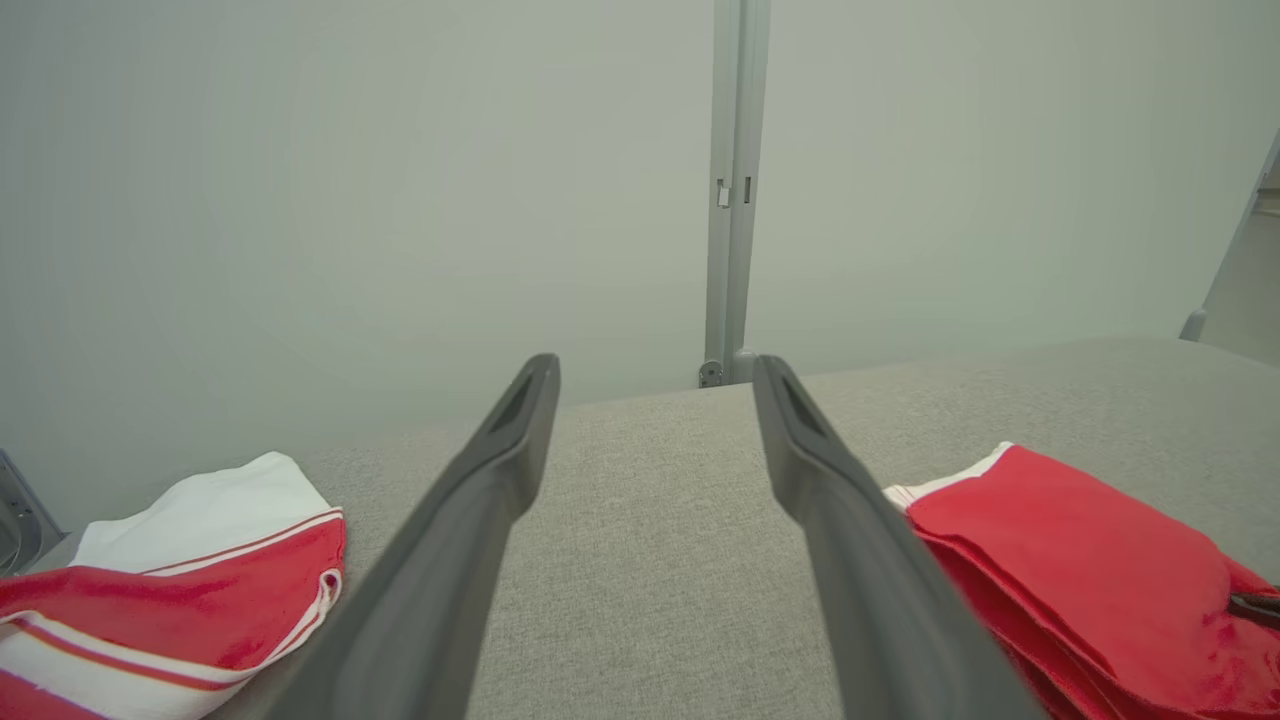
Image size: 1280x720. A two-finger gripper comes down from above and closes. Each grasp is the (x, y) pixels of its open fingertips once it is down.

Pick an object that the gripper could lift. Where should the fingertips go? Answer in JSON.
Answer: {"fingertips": [[294, 598], [358, 597]]}

